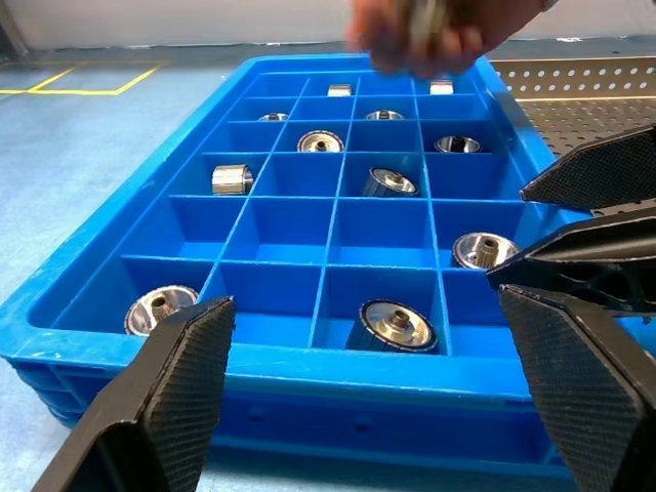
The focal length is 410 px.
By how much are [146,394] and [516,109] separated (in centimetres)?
27.3

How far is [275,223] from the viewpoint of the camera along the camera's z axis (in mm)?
233

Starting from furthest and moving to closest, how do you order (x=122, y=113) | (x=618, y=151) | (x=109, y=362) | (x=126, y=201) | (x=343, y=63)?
(x=122, y=113) → (x=343, y=63) → (x=126, y=201) → (x=618, y=151) → (x=109, y=362)

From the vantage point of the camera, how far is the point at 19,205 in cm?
31.2

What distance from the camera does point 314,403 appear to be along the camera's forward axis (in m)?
0.126

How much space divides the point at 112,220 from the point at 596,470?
0.193 metres

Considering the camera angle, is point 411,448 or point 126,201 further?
point 126,201

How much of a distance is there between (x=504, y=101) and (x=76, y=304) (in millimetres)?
276

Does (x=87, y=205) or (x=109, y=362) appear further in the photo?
(x=87, y=205)

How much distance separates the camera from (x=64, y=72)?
607 mm

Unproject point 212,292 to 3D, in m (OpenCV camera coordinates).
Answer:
(-0.050, 0.020, 0.176)

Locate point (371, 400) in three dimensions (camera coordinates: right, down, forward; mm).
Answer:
(13, 44, 117)

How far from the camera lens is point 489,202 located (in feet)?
0.680

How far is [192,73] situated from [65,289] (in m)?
0.491

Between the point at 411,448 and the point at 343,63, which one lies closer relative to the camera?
the point at 411,448

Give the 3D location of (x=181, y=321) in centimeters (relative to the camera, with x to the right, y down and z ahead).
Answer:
(-3.0, 1.5, 8.3)

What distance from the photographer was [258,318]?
197mm

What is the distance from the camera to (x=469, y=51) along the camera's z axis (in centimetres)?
22.0

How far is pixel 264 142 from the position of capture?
12.40 inches

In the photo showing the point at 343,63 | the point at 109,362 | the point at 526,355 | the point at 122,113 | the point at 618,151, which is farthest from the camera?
the point at 122,113

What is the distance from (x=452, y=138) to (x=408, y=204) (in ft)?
0.323

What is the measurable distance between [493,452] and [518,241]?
0.377ft

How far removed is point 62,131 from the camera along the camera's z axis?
0.426 m
